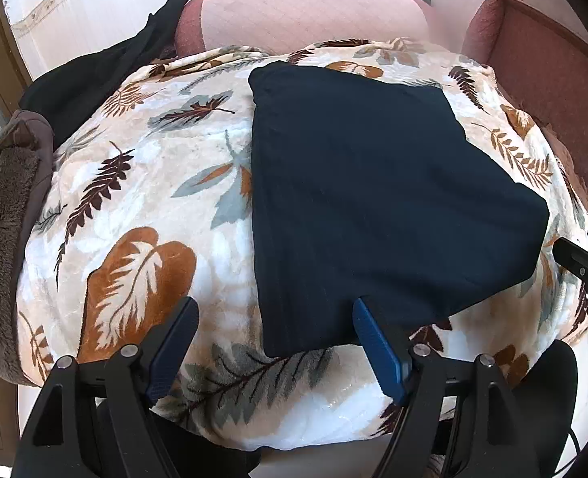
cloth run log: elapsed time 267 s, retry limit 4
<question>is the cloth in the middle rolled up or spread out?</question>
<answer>Spread out</answer>
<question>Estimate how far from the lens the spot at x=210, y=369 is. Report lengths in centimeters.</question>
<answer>14.7</answer>
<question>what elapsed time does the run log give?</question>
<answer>267 s</answer>
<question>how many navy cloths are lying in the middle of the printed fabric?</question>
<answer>One</answer>
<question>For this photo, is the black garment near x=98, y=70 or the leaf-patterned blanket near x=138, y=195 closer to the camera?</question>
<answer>leaf-patterned blanket</answer>
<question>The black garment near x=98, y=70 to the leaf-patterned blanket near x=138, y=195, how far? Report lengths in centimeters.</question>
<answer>54.2</answer>
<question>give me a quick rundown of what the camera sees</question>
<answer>A dark navy cloth lies on a cream fabric printed with brown and grey leaves. Black gripper parts reach in along the bottom edge. There's a brown fuzzy item at the left edge and black fabric at the top left.</answer>
